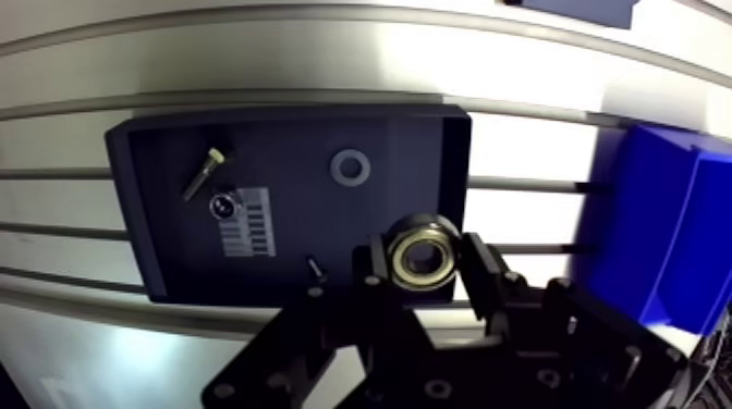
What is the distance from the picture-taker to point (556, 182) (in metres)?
0.265

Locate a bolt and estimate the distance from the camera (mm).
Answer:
(204, 174), 237 mm

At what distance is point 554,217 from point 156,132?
0.892ft

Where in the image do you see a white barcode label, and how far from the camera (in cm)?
[249,221], 26.4 cm

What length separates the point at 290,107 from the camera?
0.232 m

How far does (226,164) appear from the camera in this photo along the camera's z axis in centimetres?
24.7

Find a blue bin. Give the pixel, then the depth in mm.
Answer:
(665, 239), 199 mm

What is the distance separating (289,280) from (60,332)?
0.240 meters

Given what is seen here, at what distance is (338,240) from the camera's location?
0.271 m

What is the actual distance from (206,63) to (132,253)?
15.6 cm

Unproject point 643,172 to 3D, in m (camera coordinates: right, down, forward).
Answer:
(0.191, -0.024, 0.223)

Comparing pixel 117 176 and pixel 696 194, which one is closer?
pixel 117 176

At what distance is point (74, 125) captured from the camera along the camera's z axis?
240 millimetres

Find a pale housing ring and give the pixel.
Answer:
(349, 165)

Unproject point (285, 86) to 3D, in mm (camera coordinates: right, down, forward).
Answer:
(-37, -70, 232)

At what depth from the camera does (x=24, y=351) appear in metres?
0.330

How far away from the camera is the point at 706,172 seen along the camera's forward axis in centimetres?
23.9

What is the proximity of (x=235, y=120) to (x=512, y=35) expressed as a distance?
6.51 inches

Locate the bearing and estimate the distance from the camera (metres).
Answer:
(423, 252), 0.181 metres

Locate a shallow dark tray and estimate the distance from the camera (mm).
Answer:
[414,163], 247 mm

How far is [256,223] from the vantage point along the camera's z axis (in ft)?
0.870

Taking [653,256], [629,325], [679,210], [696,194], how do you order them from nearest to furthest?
[629,325]
[679,210]
[653,256]
[696,194]

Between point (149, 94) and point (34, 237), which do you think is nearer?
point (149, 94)
